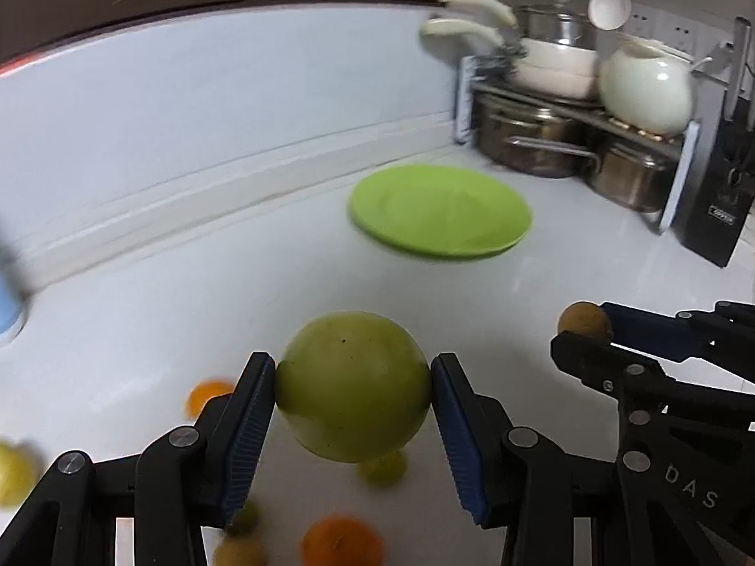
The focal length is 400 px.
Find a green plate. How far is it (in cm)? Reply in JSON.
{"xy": [438, 210], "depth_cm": 48.7}
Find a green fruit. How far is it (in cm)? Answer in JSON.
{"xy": [351, 386], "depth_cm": 9.8}
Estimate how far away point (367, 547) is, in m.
0.159
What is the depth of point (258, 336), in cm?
32.1
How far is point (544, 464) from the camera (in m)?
0.065
